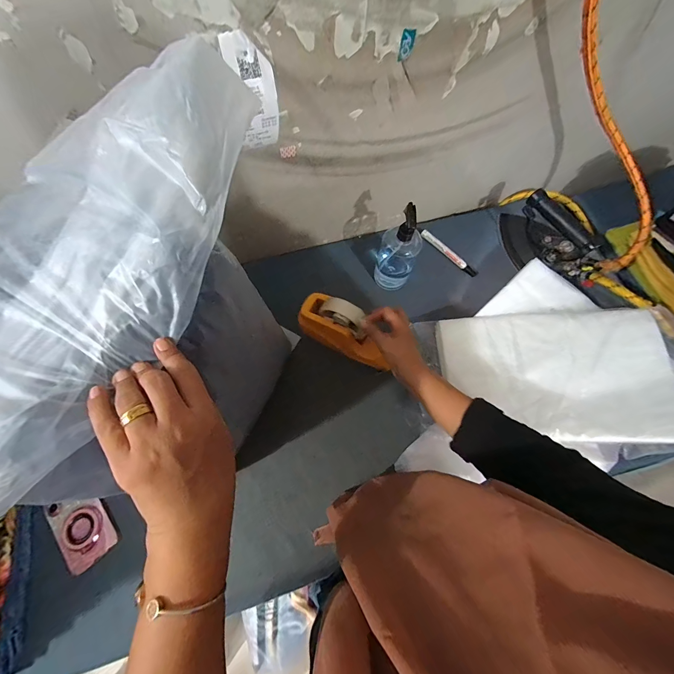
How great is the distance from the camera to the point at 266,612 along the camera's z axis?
32.42 inches

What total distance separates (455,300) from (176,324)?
0.55 meters

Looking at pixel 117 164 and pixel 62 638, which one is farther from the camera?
pixel 62 638

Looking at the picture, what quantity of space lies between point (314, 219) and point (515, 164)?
0.44m

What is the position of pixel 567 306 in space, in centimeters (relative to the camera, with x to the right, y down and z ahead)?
(44.2, -5.9, 59.4)

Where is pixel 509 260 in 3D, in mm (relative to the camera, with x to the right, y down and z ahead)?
(374, -166, 668)

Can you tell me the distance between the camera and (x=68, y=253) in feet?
0.86

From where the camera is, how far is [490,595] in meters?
0.20

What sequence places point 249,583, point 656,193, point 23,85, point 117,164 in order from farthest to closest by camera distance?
point 656,193, point 249,583, point 23,85, point 117,164

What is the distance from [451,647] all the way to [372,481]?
0.913ft

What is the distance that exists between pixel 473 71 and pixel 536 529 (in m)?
0.57

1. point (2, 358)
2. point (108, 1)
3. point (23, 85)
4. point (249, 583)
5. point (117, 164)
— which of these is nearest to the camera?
point (2, 358)

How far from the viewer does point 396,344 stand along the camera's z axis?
462 millimetres

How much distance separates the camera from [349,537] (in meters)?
0.33

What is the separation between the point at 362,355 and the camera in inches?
22.40

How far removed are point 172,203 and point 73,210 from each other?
101 millimetres

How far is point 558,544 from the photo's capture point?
19.6 cm

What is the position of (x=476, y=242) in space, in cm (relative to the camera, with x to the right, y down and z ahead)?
(30.6, -20.6, 67.8)

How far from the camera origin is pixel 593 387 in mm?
509

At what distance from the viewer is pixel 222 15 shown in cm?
31.5

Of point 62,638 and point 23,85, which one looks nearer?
point 23,85

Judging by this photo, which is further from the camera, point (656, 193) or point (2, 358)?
point (656, 193)

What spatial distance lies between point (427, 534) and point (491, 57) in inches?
23.91
